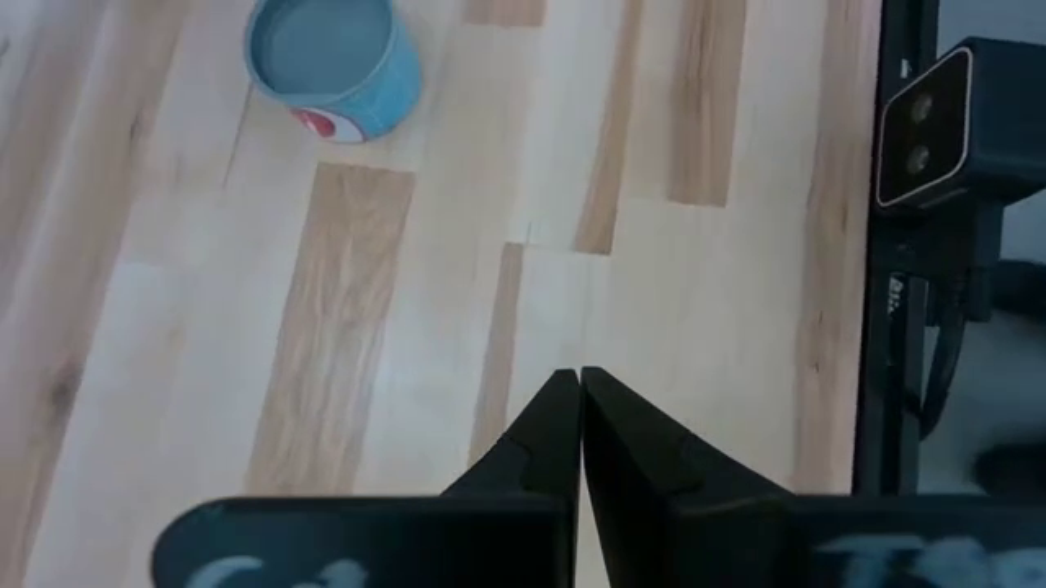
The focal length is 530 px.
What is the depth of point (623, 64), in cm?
22.9
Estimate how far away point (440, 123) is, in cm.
23.4
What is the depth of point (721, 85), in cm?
22.3
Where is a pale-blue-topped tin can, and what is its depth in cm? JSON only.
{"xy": [332, 54], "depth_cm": 21.3}
